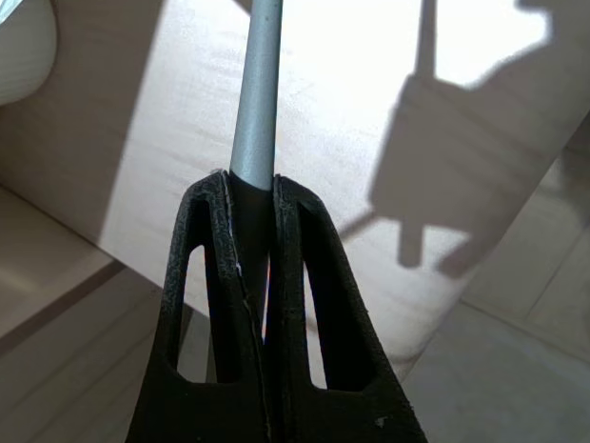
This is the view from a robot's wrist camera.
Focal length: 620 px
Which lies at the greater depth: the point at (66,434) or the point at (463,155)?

point at (66,434)

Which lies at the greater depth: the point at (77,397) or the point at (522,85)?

point at (77,397)

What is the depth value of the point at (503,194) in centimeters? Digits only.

30.5

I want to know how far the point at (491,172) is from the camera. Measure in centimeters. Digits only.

30.0

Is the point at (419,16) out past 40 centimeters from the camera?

no

